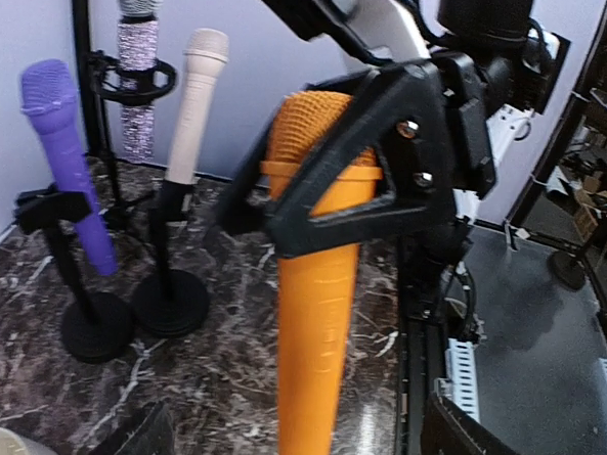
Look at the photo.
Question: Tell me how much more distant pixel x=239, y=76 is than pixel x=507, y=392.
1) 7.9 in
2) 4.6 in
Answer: 1

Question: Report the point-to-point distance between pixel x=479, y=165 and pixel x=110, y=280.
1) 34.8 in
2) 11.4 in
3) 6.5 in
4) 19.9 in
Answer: 4

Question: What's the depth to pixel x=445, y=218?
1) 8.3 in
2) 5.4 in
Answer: 2

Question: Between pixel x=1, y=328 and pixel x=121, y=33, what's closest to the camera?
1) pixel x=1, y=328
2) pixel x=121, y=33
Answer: 2

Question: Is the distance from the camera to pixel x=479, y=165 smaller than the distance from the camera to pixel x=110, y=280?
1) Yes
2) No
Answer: 1

